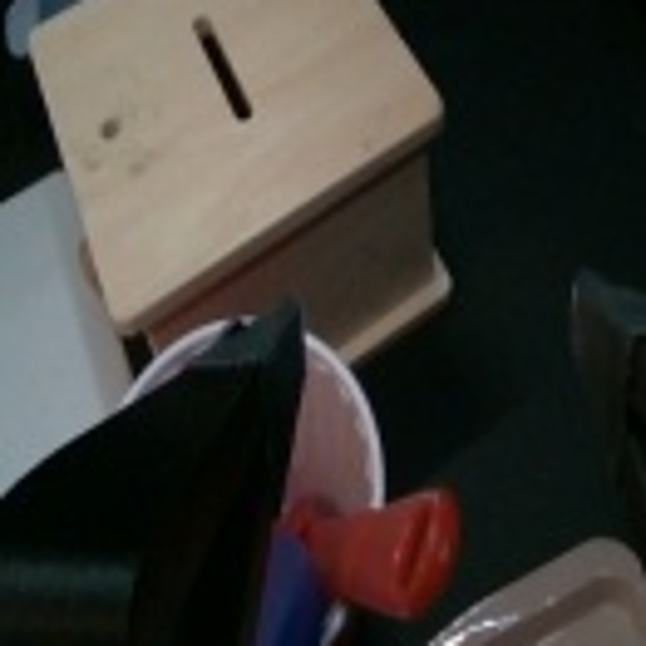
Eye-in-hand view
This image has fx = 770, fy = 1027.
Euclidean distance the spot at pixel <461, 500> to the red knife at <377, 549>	16.2 cm.
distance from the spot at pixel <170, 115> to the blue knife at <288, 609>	18.0 cm.
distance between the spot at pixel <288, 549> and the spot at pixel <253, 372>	15.8 cm.
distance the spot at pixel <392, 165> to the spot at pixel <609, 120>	18.9 cm.
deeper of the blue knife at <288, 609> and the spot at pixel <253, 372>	The blue knife at <288, 609>.
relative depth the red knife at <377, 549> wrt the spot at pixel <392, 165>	-11.3 cm.
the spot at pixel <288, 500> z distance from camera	34.3 cm.
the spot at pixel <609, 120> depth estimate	44.1 cm.
